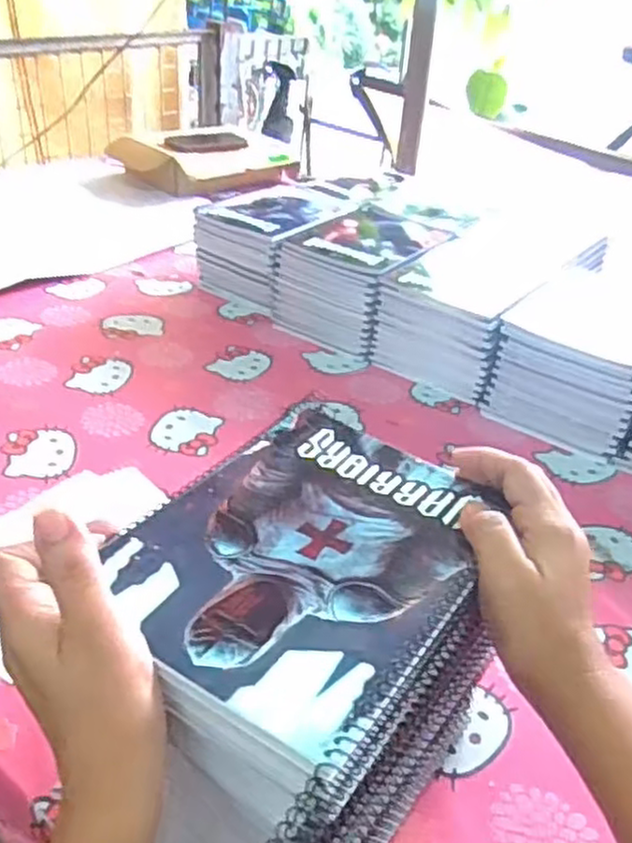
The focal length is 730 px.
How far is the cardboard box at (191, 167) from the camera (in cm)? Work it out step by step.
Endpoints: (124, 168), (295, 152)
Real size ≈ 35.2 cm
Apparent size = sqrt((295 - 124)^2 + (168 - 152)^2) = 172 px
Distance from the camera = focal length * real size / apparent size = 730 * 35.2 / 172 = 149.4 cm
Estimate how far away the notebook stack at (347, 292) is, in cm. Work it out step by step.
Endpoints: (387, 211), (301, 338)
Real size ≈ 21.2 cm
Apparent size = sqrt((387 - 301)^2 + (338 - 211)^2) = 153 px
Distance from the camera = focal length * real size / apparent size = 730 * 21.2 / 153 = 101.2 cm
